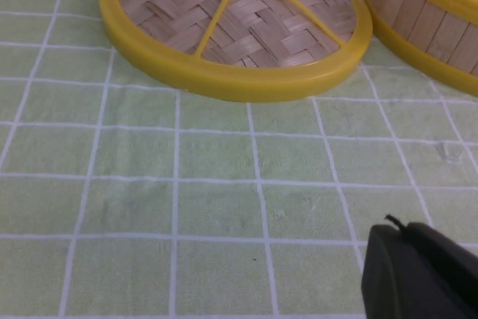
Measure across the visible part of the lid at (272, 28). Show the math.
True size: about 20.0 cm
Endpoints: (106, 28), (371, 28)
Apparent size = 371 - 106 = 265 px
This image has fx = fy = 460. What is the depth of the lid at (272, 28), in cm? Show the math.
Distance = focal length * true size / apparent size = 460 * 20.0 / 265 = 34.7 cm
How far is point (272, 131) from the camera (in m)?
0.287
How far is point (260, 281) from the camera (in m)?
0.217
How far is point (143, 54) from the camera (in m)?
0.303
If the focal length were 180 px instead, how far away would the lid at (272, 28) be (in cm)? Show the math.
Distance = focal length * true size / apparent size = 180 * 20.0 / 265 = 13.6 cm
